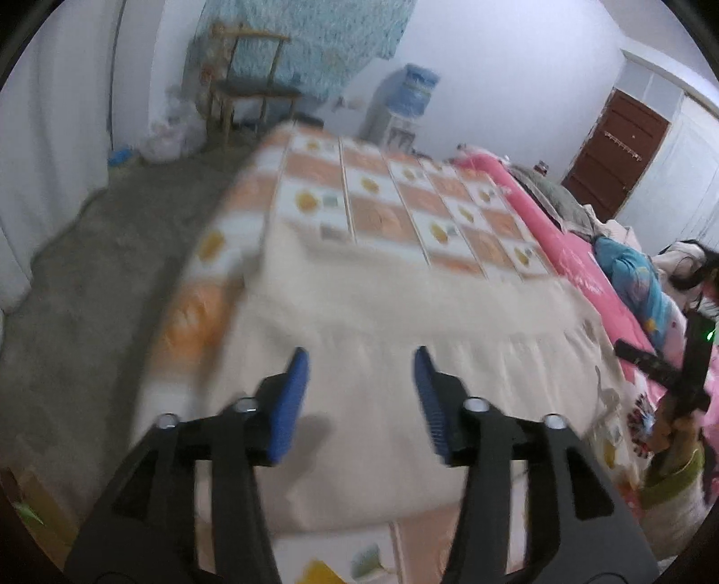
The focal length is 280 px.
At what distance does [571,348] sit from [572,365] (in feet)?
0.091

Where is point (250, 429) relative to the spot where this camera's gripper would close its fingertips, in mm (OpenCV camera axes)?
(-32, 7, -62)

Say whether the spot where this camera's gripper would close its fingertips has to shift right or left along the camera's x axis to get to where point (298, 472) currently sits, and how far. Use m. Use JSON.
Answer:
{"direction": "left", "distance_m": 0.038}

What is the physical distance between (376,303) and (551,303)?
10.75 inches

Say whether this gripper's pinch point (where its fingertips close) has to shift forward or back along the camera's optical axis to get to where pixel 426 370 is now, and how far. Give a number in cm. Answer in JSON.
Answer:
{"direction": "back", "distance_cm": 3.0}

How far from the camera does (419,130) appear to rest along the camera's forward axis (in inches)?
71.40

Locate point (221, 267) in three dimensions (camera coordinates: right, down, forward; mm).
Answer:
(-134, -18, 241)

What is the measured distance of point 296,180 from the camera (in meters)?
0.372

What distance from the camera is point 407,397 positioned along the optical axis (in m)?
0.190

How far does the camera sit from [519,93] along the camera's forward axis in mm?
1601

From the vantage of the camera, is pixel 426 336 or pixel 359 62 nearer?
pixel 426 336

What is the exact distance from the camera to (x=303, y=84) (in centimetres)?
146.6

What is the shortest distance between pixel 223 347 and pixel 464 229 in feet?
1.396

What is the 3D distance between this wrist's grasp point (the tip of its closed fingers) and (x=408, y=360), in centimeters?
9.2

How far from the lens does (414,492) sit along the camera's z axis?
0.474ft

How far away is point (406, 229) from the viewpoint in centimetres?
39.0

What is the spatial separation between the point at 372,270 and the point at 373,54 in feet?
6.297

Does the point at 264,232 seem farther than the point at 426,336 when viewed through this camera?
Yes

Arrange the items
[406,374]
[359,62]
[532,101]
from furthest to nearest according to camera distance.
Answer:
[532,101] > [359,62] > [406,374]

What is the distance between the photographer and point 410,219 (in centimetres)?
41.2

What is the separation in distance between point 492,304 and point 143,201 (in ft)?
4.147

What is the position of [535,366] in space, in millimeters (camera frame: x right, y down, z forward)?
(177, 82, 232)

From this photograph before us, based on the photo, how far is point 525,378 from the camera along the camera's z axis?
21.7 cm

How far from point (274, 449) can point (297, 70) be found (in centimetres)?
201.4

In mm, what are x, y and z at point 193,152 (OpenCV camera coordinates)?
(-905, -718, 1155)

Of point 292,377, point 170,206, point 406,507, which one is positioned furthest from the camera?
point 170,206

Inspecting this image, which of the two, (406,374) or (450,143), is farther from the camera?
(450,143)
